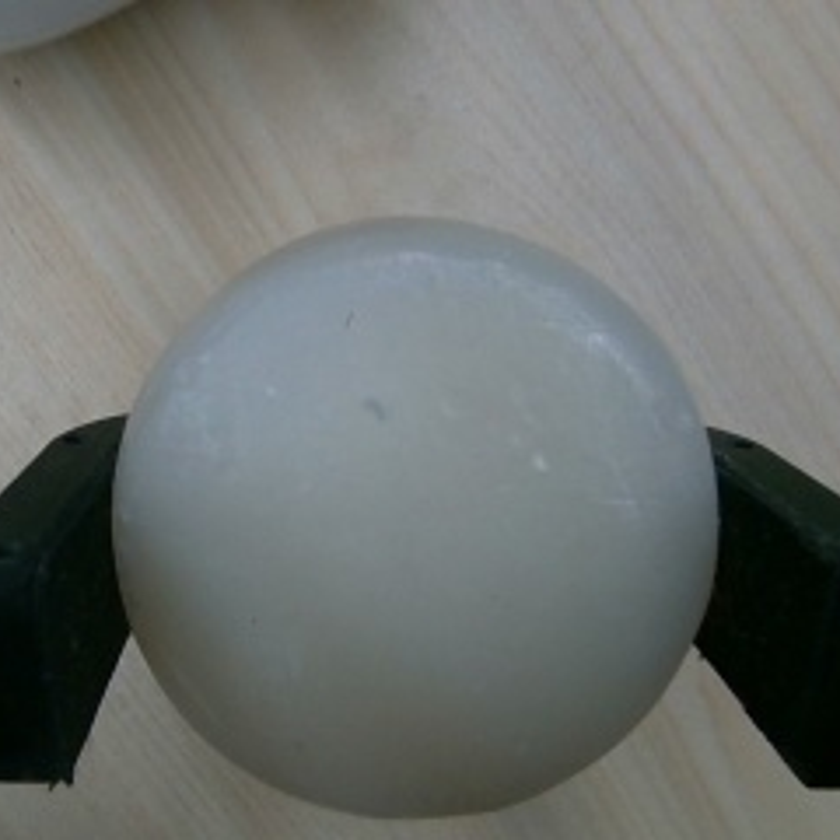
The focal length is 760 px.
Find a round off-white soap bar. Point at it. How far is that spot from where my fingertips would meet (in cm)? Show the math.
Where the fingertips would meet: pixel (391, 463), depth: about 11.2 cm
Round off-white soap bar: pixel (418, 512), depth: about 7.2 cm
Ahead = object depth - fingertip depth = 7.2 - 11.2 = -4.0 cm
Right of the fingertips: about -0.1 cm
Down from the fingertips: about 0.2 cm
Total distance = sqrt(ahead^2 + right^2 + down^2) = sqrt((-4.0)^2 + (-0.1)^2 + 0.2^2) = 4.0 cm
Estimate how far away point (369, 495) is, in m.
0.07
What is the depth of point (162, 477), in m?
0.08
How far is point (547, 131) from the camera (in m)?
0.15
